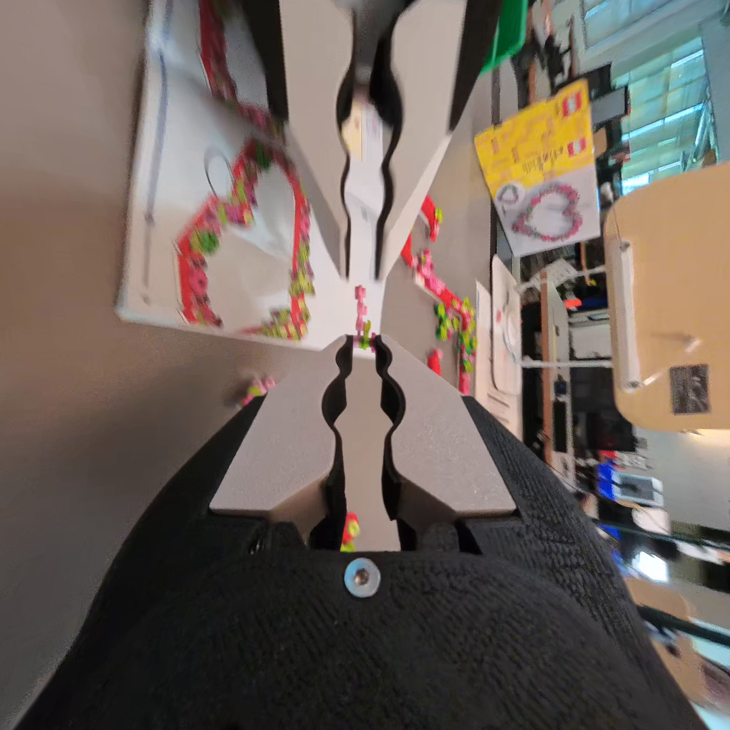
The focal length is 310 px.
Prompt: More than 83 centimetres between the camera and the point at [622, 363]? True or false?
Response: False.

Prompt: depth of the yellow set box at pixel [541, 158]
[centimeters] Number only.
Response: 45.2

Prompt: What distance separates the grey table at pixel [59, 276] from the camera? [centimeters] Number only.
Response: 11.1

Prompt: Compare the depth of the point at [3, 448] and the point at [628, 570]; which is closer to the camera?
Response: point at [3, 448]

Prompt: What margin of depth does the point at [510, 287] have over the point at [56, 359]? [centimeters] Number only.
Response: 46.2

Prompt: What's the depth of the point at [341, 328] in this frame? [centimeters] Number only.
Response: 22.1

